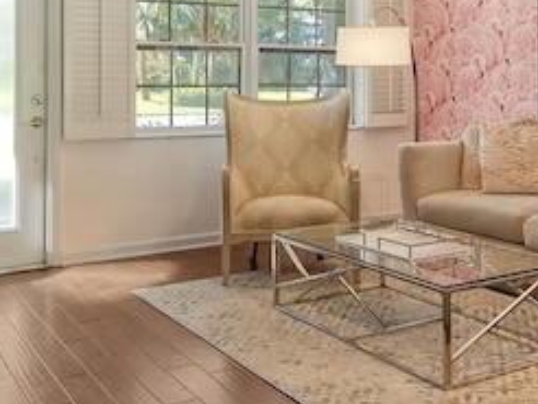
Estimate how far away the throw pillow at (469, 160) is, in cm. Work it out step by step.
Opposite edges: (470, 124), (471, 189)
True span ≈ 39.0 cm
Apparent span = √((471 - 470)² + (189 - 124)²) = 65 px
Focal length ≈ 760 px
Depth = focal length · true span / apparent span = 760 · 39.0 / 65 = 456.0 cm
